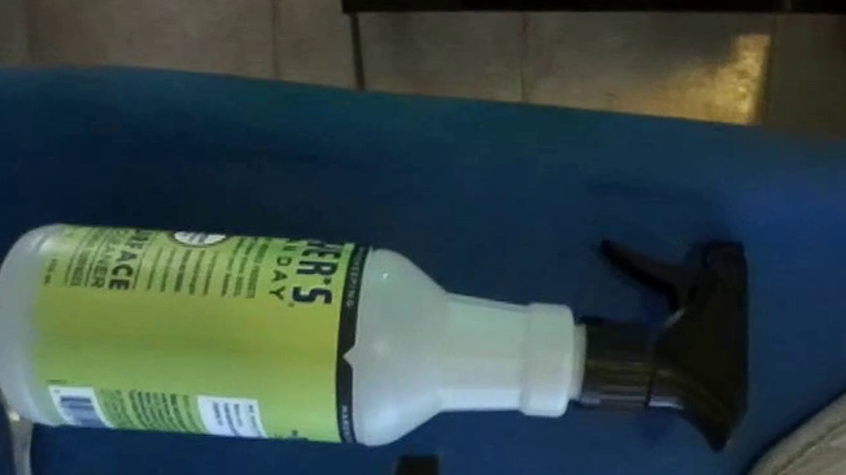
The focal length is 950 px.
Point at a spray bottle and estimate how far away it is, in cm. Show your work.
Pixel: (168, 330)
Edges: (366, 444), (371, 248)
Size in pixels = √((371 − 366)² + (444 − 248)²) = 196 px
True size ≈ 6.5 cm
Depth = focal length × true size ÷ size in pixels = 950 × 6.5 ÷ 196 = 31.5 cm
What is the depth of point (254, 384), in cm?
30.0
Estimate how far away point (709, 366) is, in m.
0.331
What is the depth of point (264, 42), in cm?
113.2
